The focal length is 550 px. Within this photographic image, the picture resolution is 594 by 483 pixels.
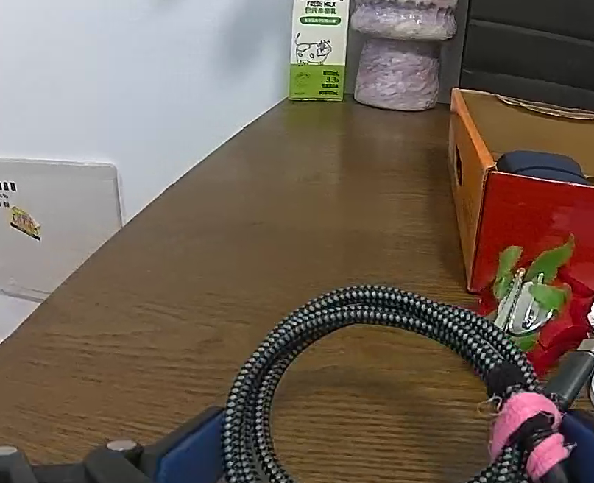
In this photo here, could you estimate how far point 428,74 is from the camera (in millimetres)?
678

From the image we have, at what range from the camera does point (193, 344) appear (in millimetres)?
261

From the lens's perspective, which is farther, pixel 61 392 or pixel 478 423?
pixel 61 392

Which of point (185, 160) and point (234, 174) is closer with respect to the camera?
point (234, 174)

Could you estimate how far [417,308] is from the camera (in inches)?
6.29

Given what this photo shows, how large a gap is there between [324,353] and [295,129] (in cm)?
37.7

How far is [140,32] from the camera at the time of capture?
0.860 meters

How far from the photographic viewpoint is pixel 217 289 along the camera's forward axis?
30.6cm

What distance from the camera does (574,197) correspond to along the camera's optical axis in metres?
0.253

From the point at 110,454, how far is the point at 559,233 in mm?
245

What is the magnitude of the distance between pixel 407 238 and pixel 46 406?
246 millimetres

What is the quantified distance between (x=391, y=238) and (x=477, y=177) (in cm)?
8.9

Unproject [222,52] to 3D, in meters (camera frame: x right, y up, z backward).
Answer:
(-0.126, 0.299, -0.840)

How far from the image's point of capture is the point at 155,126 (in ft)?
3.040

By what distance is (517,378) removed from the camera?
0.138 metres

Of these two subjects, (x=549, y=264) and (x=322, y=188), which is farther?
(x=322, y=188)

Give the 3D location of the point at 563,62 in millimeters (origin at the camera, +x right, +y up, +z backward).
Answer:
(320, 229, -600)

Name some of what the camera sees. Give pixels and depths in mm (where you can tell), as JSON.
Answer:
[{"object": "wooden table", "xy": [271, 243], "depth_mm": 355}, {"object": "milk carton", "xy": [321, 15], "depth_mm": 677}, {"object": "coiled black-and-grey braided cable", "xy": [375, 427]}, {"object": "pink strap", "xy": [511, 410], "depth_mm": 129}]
